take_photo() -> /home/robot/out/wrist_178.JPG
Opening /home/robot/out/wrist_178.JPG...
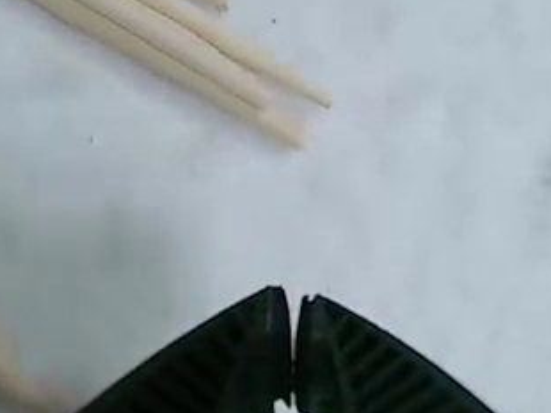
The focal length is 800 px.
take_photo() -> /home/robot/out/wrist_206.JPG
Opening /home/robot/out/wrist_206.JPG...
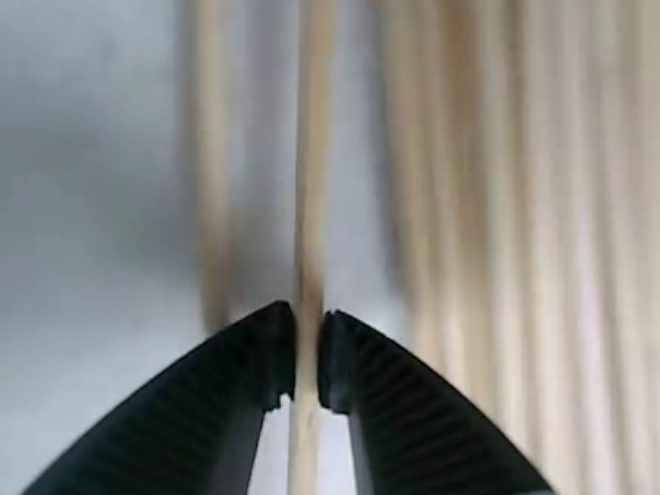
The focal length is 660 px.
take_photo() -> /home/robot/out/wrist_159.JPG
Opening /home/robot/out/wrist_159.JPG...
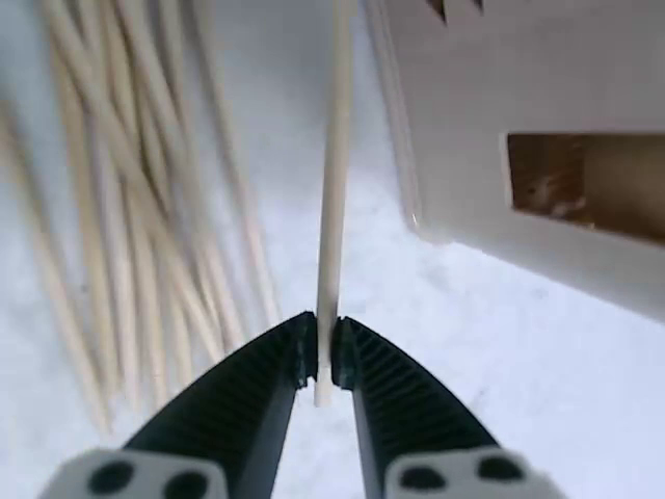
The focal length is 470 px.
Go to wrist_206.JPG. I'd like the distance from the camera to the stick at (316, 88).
0.123 metres
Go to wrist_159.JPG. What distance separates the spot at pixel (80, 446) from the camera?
0.160 metres
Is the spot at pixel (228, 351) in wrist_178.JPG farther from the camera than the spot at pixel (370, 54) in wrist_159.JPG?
no
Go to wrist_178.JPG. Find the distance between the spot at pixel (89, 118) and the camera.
0.190 metres
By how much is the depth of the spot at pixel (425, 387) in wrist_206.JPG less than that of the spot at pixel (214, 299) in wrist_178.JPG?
0.077 metres
